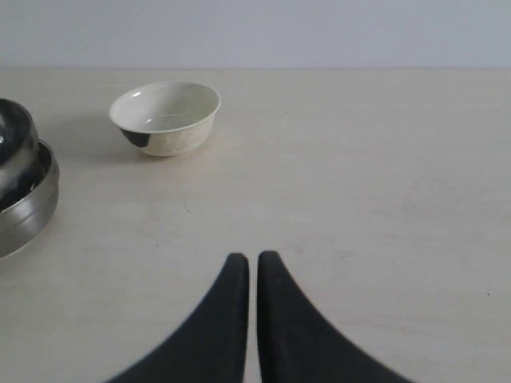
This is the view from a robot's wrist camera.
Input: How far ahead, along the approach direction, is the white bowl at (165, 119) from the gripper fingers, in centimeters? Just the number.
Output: 39.6
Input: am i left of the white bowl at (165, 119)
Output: Nope
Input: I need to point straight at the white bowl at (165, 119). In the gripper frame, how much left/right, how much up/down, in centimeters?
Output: 10.8 to the left / 3.6 down
